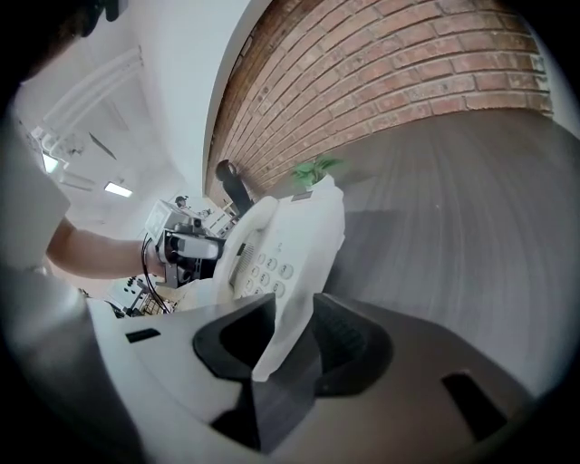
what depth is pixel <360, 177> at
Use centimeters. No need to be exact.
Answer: 27 cm
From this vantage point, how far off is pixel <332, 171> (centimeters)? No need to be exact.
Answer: 39 cm
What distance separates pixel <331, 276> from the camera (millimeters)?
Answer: 154 mm
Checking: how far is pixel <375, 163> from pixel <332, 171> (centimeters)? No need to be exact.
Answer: 14 cm
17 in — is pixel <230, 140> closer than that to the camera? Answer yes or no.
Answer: no
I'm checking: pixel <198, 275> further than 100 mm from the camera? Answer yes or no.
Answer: yes
